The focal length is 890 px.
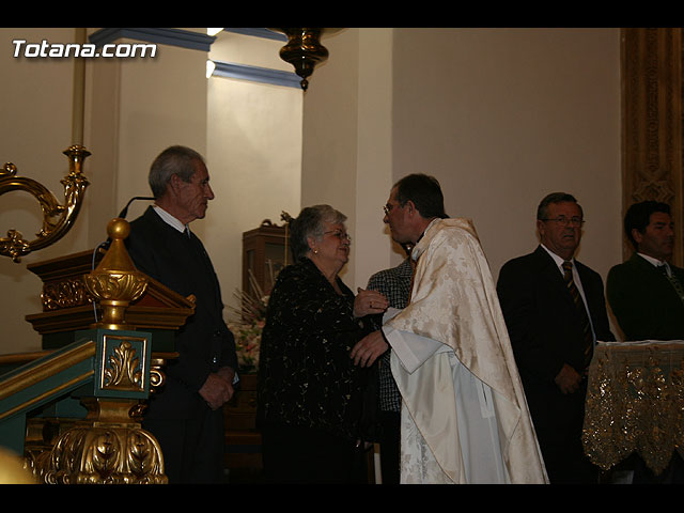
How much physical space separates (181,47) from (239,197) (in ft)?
8.24

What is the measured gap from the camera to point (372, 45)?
568 centimetres

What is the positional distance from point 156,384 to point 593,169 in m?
4.71

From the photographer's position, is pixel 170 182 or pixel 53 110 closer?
pixel 170 182

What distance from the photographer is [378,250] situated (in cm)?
543

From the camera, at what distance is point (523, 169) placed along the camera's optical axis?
603 centimetres

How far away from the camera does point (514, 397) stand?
135 inches

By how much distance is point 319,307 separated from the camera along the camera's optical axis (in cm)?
384

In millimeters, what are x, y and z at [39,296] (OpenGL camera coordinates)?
(-2506, -331, -7371)

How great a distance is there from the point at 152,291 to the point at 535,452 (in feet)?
5.53

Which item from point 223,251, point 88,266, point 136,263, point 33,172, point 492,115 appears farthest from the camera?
point 223,251

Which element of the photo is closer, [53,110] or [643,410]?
[643,410]

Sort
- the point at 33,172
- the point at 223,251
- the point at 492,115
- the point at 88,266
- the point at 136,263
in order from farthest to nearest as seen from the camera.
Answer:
the point at 223,251 > the point at 33,172 > the point at 492,115 > the point at 136,263 > the point at 88,266

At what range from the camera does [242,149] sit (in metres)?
10.6

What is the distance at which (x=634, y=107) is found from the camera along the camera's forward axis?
21.1 ft

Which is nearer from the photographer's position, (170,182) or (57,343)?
(57,343)

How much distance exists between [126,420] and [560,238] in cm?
327

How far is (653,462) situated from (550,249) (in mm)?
1454

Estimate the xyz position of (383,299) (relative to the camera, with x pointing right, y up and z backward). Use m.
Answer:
(0.17, -0.18, -3.65)

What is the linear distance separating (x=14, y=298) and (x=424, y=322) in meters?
4.82

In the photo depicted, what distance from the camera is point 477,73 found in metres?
5.94

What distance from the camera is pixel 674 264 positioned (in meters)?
6.18

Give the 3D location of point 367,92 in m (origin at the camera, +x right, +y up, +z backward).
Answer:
(0.16, 1.03, -5.62)
